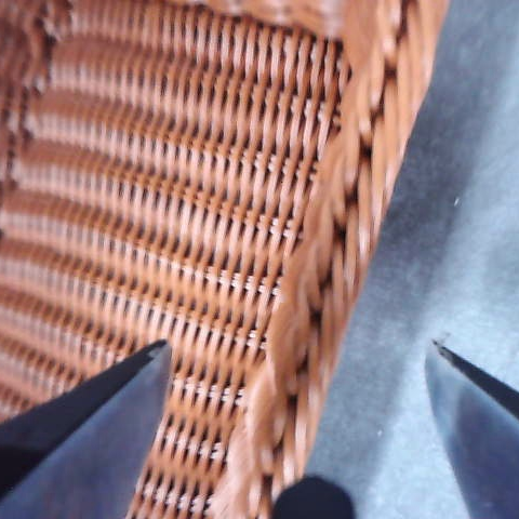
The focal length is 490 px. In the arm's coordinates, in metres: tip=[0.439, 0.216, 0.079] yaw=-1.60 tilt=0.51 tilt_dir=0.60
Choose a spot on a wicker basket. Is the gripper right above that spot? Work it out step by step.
Wicker basket: pixel (176, 168)
Spot straight below the gripper: (310, 374)
Offset right in the picture ≈ -0.070 m
Offset up in the picture ≈ 0.066 m
Picture right, in the arm's axes = (cos(yaw), sin(yaw)) = (cos(-1.60), sin(-1.60)) = (-0.029, -1.000)
Picture up, in the arm's axes = (-sin(yaw), cos(yaw)) = (1.000, -0.029)
Move = offset right * picture right + offset up * picture up = -0.070 * (-0.029, -1.000) + 0.066 * (1.000, -0.029) = (0.068, 0.068) m
Goal = tip + move = (0.439, 0.216) + (0.068, 0.068) = (0.507, 0.284) m
Distance to move = sqrt(0.068^2 + 0.068^2) = 0.096 m
Lined up (within 0.02 m)? 0.096 >= 0.02, so no
